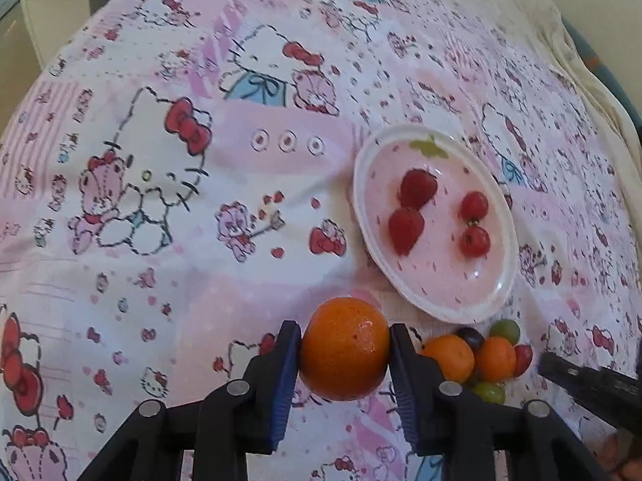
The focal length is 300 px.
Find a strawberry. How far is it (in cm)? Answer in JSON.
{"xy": [407, 222], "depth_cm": 23.8}
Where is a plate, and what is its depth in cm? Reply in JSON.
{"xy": [456, 288], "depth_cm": 26.7}
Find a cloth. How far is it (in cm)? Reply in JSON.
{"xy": [154, 220], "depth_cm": 17.4}
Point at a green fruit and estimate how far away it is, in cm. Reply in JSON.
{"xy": [507, 328], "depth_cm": 25.4}
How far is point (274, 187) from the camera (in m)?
0.219
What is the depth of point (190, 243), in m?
0.176
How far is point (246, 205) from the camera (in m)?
0.209
